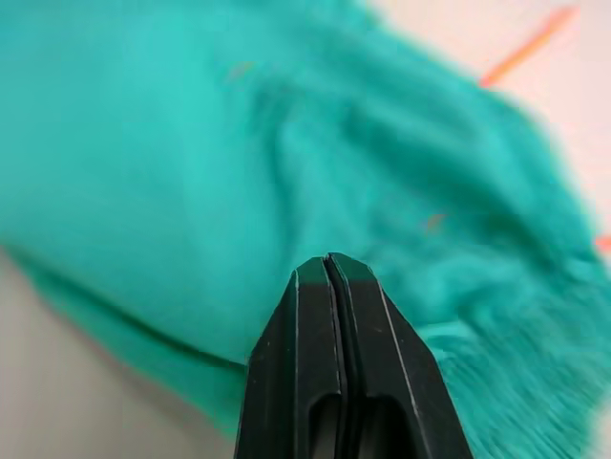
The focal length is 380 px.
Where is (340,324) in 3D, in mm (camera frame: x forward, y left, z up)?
(67, -6, -18)

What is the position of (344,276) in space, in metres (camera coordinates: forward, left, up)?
(0.075, -0.008, -0.010)

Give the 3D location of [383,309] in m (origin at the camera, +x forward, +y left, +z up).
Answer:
(0.069, -0.014, -0.015)

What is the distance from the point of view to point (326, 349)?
6.1 centimetres

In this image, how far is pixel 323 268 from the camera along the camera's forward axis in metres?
0.080

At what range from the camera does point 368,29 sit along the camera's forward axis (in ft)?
0.705

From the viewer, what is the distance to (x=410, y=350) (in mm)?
62

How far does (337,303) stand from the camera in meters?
0.071

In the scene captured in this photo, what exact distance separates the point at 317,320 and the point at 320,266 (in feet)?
0.057

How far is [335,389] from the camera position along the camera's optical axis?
5.6cm

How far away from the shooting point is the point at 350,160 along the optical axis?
17.2 centimetres

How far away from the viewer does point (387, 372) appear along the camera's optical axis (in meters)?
0.058

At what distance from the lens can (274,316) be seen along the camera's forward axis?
2.74 inches

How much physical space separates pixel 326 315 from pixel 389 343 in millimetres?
12
